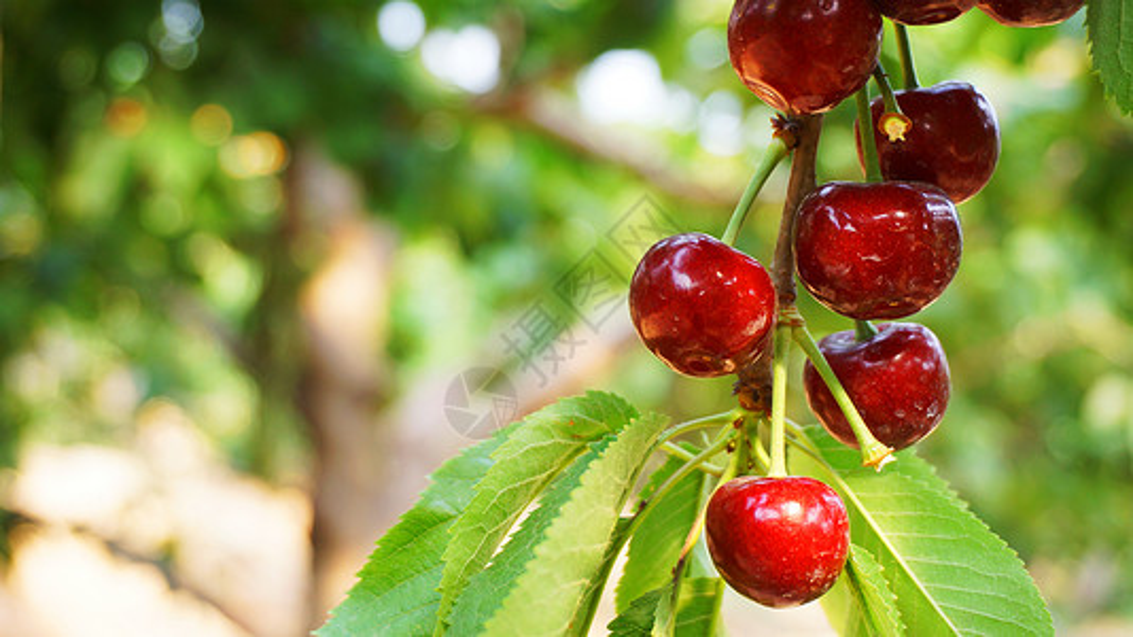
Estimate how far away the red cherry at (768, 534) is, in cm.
49.4
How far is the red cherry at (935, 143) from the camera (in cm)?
52.1
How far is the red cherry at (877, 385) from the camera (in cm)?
51.5
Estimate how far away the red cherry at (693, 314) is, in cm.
49.9
